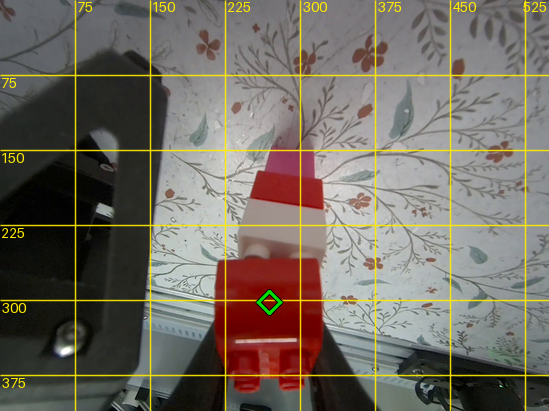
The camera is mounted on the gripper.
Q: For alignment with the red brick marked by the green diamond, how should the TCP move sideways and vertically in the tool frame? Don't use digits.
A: left: zero centimetres, up: three centimetres
